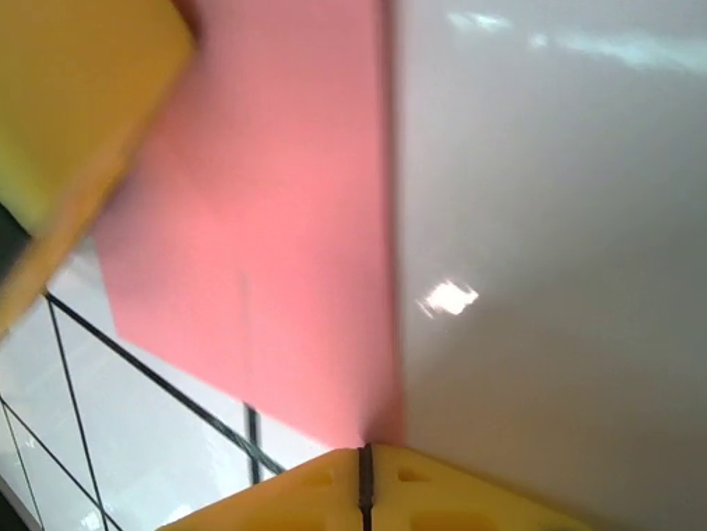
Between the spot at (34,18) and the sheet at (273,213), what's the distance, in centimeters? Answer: 4.1
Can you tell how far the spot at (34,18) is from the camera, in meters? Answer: 0.067
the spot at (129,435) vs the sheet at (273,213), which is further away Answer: spot at (129,435)
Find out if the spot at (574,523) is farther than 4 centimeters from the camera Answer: Yes.
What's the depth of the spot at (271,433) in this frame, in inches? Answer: 4.5
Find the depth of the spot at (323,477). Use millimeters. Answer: 79
